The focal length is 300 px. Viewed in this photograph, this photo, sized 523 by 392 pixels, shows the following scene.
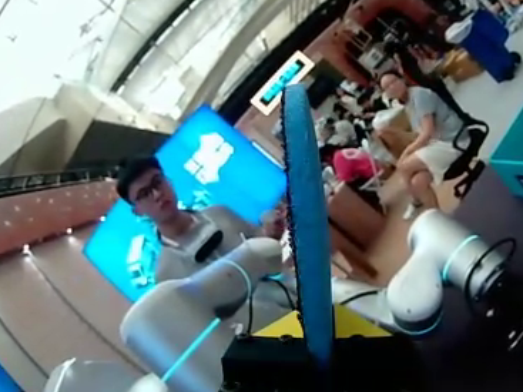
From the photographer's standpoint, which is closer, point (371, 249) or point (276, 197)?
point (276, 197)

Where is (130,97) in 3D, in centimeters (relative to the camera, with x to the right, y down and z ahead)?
(-276.5, -195.4, 552.7)

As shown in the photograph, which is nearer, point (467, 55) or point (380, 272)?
point (380, 272)

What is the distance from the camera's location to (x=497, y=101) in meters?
2.447

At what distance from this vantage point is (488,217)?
654mm

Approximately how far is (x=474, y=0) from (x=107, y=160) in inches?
289.64

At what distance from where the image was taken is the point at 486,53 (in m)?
2.425

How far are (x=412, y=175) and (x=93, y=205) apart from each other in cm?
390.2

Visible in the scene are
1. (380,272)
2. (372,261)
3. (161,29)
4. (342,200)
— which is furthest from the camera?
(161,29)

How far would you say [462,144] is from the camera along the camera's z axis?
1.613 m

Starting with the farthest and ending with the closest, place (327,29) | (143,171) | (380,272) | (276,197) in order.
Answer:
(327,29) > (380,272) > (276,197) > (143,171)

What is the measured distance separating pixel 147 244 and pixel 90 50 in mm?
4382

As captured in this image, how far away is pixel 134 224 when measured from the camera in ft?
4.650

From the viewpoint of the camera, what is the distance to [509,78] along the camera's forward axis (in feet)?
7.916

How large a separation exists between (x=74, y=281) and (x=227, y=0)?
18.474 ft

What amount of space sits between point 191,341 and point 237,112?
7.038 m

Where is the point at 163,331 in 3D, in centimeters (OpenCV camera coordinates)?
(-12.8, 16.3, 33.1)

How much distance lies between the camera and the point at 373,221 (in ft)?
10.101

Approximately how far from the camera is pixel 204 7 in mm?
5068

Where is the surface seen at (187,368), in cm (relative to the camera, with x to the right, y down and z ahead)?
(-9.9, 20.3, 31.2)

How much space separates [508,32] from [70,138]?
6651 millimetres

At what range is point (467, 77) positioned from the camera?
3599 millimetres
